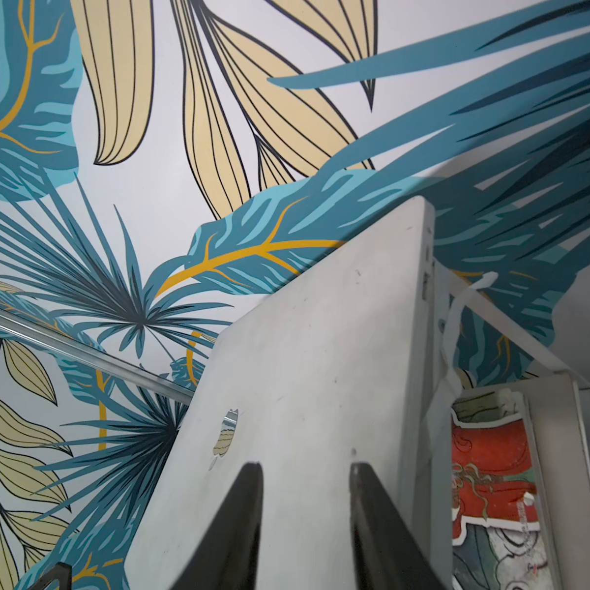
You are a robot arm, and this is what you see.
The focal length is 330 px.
**What distance lies between the lid at 313,383 and the tips of the gripper?**
The lid at 313,383 sits 2.6 in from the gripper's fingertips.

